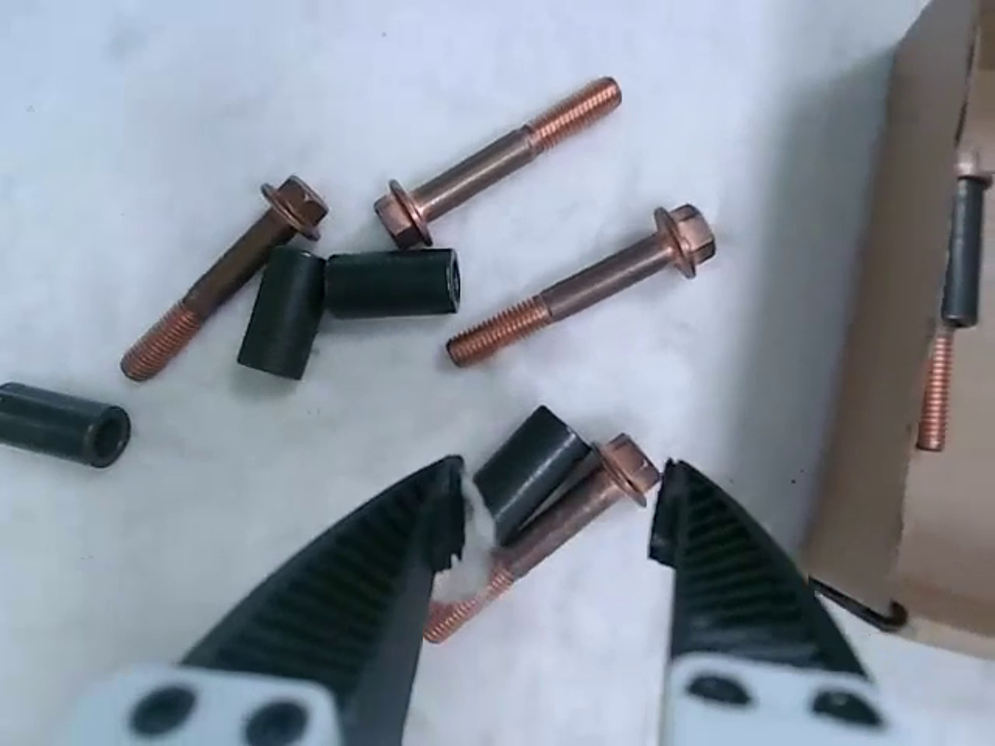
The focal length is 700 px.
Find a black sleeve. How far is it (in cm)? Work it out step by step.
Location: (534, 460)
Endpoints: (490, 511), (566, 425)
Size in the image = sqrt((566 - 490)^2 + (511 - 425)^2) = 115 px
Actual size ≈ 2.8 cm
Depth = focal length * actual size / size in the image = 700 * 2.8 / 115 = 17.0 cm
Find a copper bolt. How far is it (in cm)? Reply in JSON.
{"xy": [546, 527], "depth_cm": 17.4}
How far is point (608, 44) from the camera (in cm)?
19.2
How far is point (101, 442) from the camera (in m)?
0.192
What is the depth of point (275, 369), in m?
0.183
